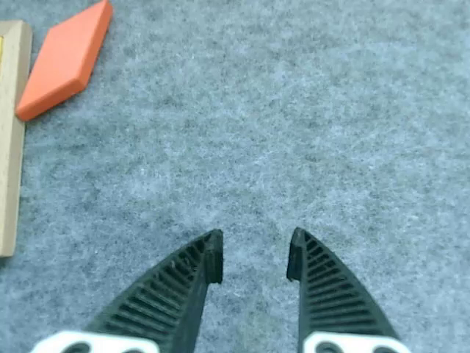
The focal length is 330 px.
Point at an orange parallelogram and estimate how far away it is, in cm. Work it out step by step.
Pixel: (67, 59)
Edges: (40, 50), (92, 71)
Apparent span = √((92 − 40)² + (71 − 50)²) = 56 px
Physical span ≈ 2.7 cm
Depth = focal length × physical span / apparent span = 330 × 2.7 / 56 = 15.9 cm
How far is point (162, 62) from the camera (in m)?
0.172
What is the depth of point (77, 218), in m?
0.152
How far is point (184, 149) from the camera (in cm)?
15.8
